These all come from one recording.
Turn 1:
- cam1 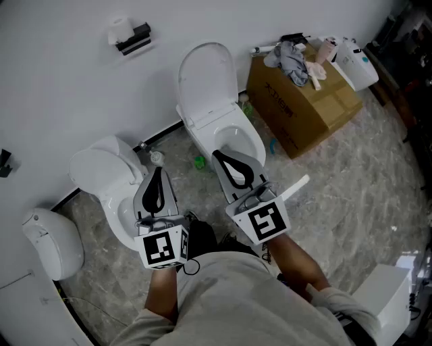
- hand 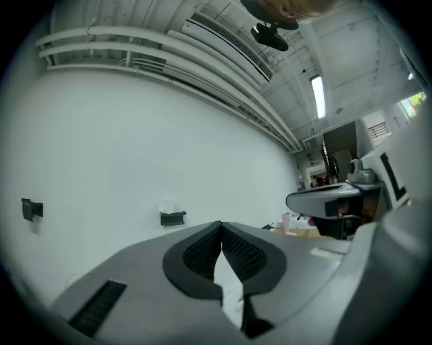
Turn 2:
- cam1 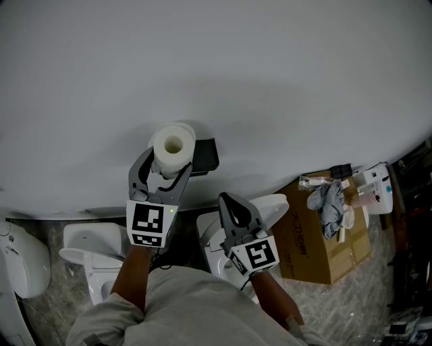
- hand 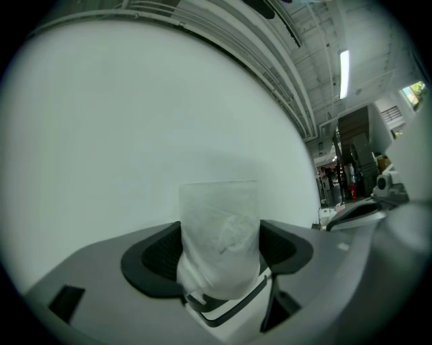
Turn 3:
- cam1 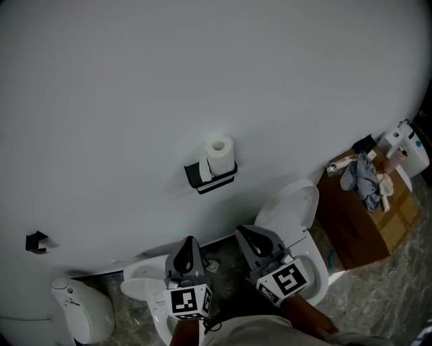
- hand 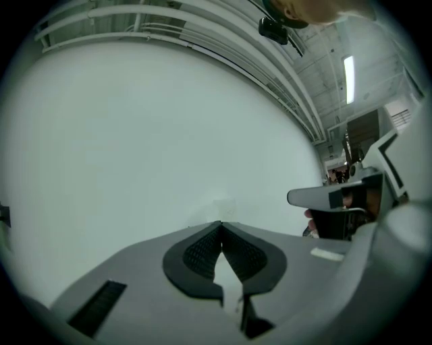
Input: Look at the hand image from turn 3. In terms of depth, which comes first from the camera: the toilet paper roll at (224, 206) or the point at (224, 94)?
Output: The toilet paper roll at (224, 206), it seems.
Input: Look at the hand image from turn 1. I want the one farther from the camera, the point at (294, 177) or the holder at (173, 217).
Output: The point at (294, 177), by depth.
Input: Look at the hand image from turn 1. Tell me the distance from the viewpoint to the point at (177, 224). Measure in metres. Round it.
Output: Depth: 0.66m.
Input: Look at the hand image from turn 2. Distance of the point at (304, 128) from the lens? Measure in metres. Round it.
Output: Looks like 2.02m.
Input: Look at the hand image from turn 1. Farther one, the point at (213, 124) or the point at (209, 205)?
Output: the point at (213, 124)
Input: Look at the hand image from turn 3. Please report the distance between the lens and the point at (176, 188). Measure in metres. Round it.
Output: Around 0.36m.
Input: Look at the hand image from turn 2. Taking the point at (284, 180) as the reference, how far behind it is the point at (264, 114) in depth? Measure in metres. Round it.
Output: It's 0.12m farther away.
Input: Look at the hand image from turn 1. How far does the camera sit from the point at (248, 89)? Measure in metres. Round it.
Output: 1.11m or so.
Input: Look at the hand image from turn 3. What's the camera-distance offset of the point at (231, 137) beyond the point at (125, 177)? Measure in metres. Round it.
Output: Just about 0.29m.
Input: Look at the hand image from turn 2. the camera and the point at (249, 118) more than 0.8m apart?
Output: no
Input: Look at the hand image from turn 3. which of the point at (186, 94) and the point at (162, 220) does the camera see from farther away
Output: The point at (186, 94).
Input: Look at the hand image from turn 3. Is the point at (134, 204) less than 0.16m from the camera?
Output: no
